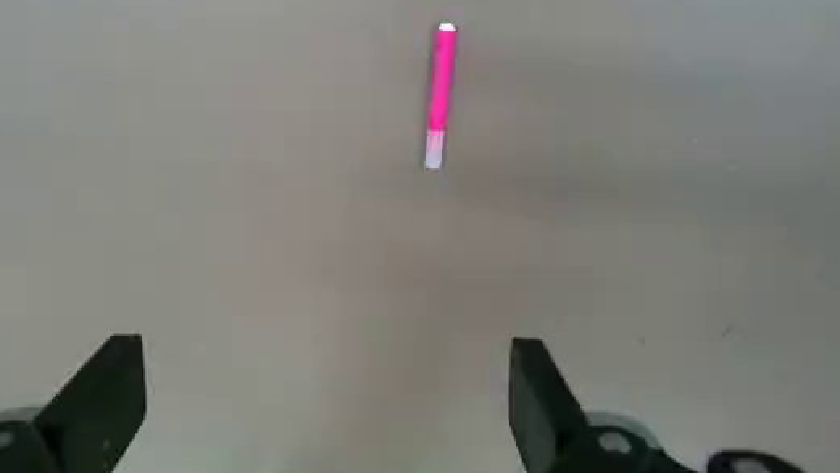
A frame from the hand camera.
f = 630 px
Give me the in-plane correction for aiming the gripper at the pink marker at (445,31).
Right: 7.3 cm / up: 9.9 cm.
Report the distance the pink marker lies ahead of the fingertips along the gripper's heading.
41.2 cm.
